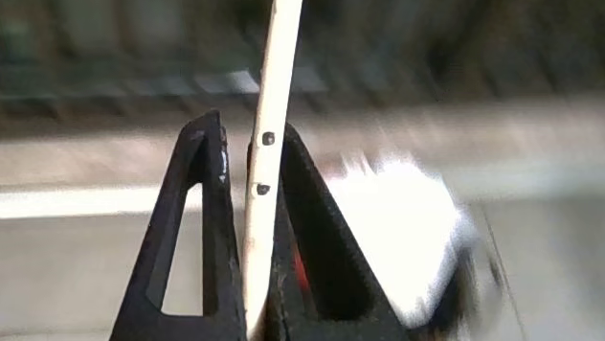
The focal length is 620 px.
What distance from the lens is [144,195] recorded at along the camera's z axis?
1.34 m

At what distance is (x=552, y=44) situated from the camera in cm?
124.8

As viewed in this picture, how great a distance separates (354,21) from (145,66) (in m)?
0.37

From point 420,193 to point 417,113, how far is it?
0.26 m

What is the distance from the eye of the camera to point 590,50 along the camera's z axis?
1.28 meters

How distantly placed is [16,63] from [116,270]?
0.57 m

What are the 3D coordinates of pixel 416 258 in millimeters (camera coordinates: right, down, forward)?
(182, 144, 1090)

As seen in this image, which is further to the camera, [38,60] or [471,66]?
[471,66]

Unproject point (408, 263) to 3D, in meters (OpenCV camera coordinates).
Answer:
(0.167, 0.153, 1.082)

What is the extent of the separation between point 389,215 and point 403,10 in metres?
0.34

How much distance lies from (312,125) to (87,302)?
0.63 metres

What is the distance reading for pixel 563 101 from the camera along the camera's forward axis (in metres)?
1.40

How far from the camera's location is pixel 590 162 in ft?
5.13

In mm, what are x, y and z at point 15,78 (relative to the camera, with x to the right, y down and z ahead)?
(-510, -166, 1036)

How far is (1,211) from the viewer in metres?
1.30

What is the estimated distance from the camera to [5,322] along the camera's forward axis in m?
1.29

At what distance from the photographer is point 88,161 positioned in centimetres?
119.6

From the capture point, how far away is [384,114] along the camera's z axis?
1311 mm

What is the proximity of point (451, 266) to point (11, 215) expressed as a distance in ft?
3.03

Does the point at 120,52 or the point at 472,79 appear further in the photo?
the point at 472,79
